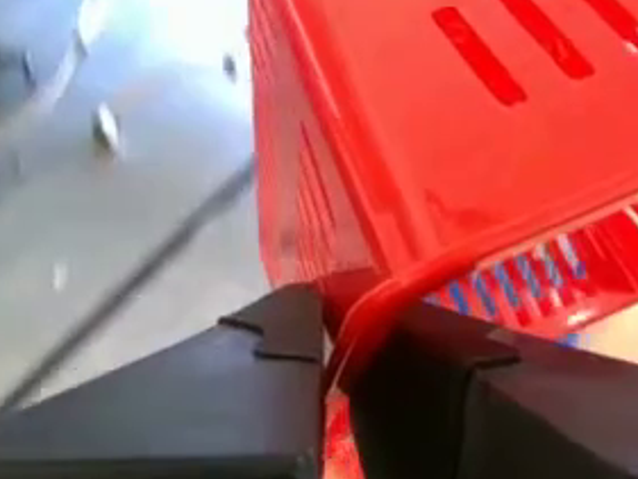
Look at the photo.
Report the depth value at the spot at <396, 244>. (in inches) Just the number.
3.2
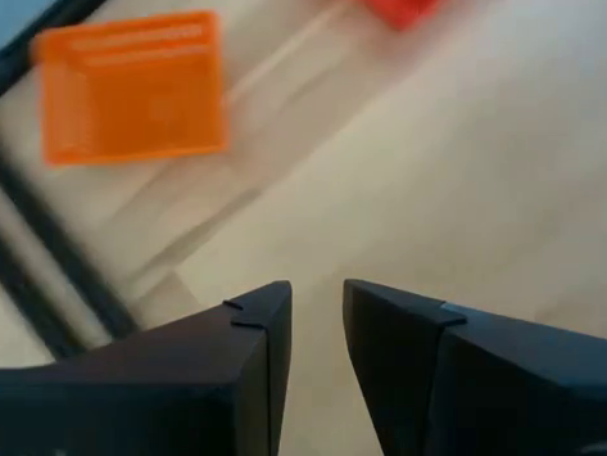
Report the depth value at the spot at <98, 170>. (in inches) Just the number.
14.4
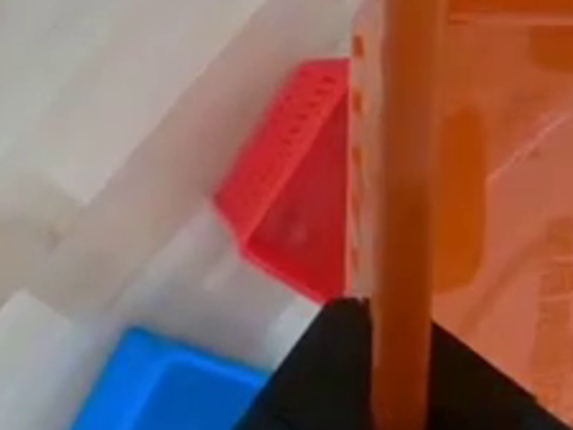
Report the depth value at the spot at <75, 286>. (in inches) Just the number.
15.6
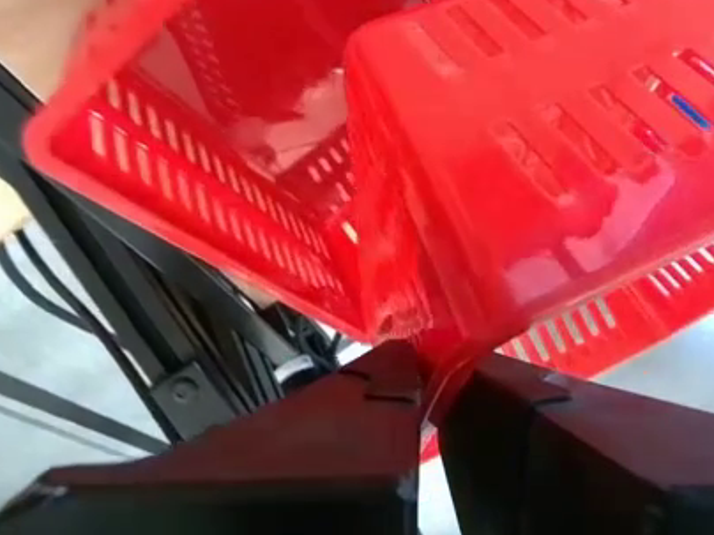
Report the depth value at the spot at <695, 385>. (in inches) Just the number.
20.3
